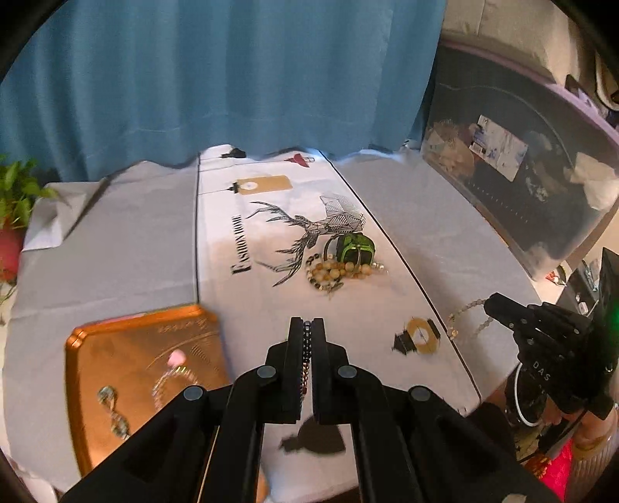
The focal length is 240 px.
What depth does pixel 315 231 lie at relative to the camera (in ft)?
1.29

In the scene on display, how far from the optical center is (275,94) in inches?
15.86

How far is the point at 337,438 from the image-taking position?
20.1cm

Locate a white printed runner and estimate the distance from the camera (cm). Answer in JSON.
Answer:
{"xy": [252, 232], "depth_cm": 37.6}

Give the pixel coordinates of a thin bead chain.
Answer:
[306,356]

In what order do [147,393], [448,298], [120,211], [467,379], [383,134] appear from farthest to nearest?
[383,134] → [120,211] → [448,298] → [467,379] → [147,393]

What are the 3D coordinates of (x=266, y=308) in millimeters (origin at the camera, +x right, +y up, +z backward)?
(-52, -58, -295)

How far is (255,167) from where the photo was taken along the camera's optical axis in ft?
1.67

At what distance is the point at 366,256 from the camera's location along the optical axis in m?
0.32

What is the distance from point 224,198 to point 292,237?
6.51 inches

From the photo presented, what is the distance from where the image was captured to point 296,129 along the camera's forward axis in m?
0.49

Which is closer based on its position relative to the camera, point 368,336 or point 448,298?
point 368,336

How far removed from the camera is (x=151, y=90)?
321mm

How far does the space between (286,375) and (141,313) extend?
11.17 inches

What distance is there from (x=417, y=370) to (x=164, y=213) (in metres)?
0.49

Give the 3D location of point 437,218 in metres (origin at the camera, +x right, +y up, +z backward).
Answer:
(0.288, 0.099, -0.467)

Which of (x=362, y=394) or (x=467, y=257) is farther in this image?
(x=467, y=257)

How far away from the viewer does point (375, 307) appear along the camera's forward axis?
313 millimetres

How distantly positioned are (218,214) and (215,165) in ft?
0.63
